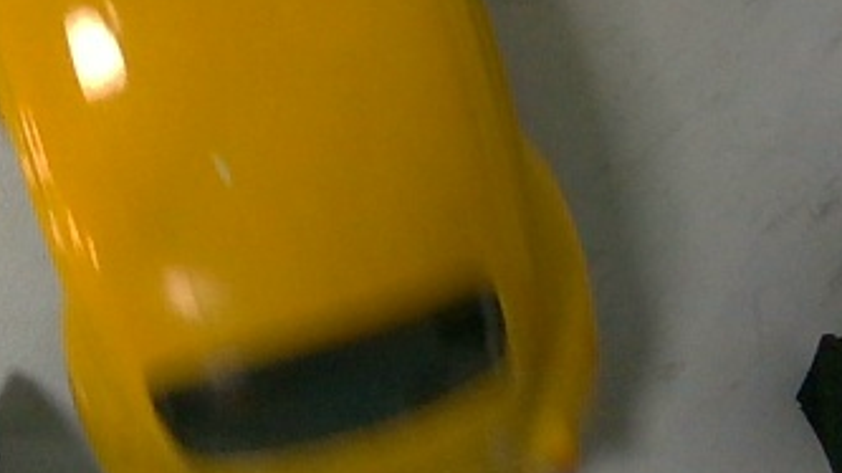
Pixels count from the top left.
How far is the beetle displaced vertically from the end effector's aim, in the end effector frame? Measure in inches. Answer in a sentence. According to the wrist camera, the beetle sits relative to the claw's center line at 1.4 in up.
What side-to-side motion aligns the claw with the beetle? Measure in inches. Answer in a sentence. The off-center distance of the beetle from the gripper centerline is 0.4 in to the left.
